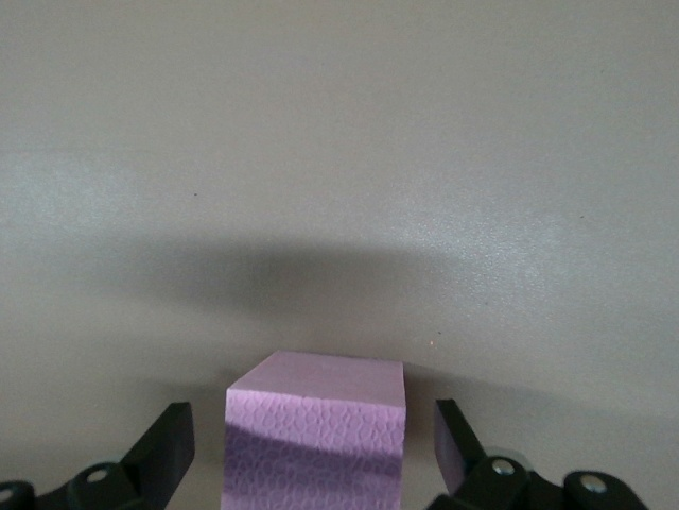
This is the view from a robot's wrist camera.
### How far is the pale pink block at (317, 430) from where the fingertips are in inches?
~1.1 inches.

